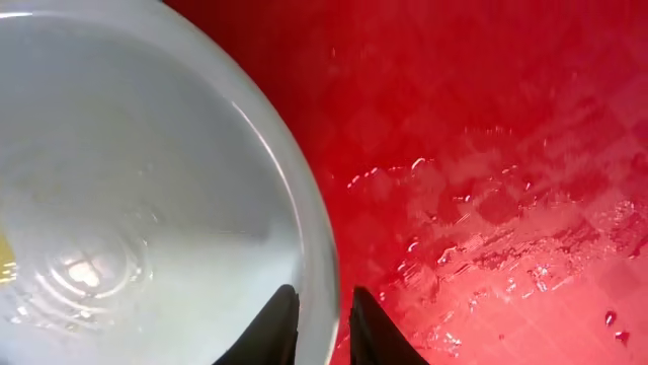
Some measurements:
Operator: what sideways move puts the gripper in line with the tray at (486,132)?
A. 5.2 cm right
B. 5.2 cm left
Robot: A
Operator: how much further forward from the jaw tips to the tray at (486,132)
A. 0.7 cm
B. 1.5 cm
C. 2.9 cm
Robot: C
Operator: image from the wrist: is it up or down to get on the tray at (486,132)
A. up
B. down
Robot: A
